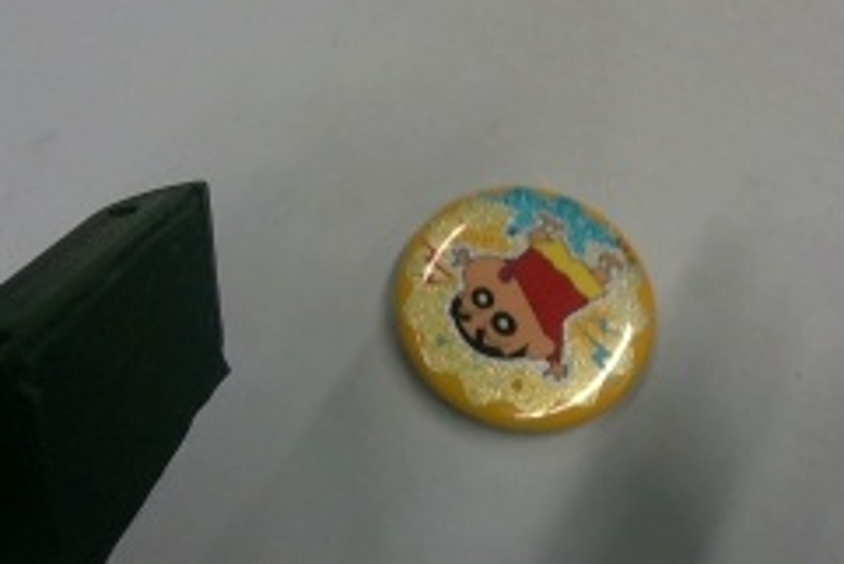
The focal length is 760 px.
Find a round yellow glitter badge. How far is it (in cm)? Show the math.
Pixel: (523, 282)
Edges: (397, 310), (653, 310)
Size in pixels = 653 − 397 = 256 px
Actual size ≈ 4.4 cm
Distance = focal length × actual size / size in pixels = 760 × 4.4 / 256 = 13.1 cm
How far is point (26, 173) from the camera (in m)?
0.140
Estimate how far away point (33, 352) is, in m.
0.062
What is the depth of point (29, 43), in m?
0.155
